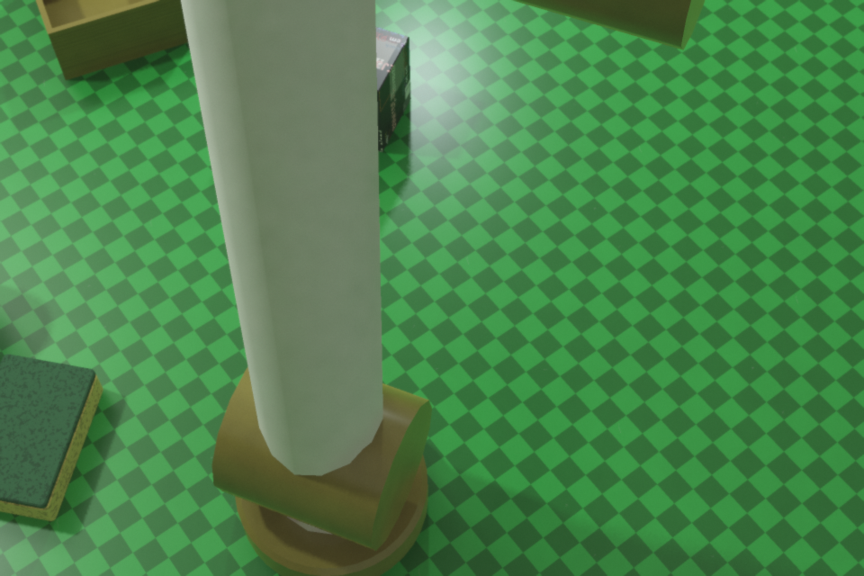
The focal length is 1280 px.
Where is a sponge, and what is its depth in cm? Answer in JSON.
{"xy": [41, 431], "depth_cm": 91.2}
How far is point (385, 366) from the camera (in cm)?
97.2
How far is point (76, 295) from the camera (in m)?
1.01
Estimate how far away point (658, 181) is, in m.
1.06
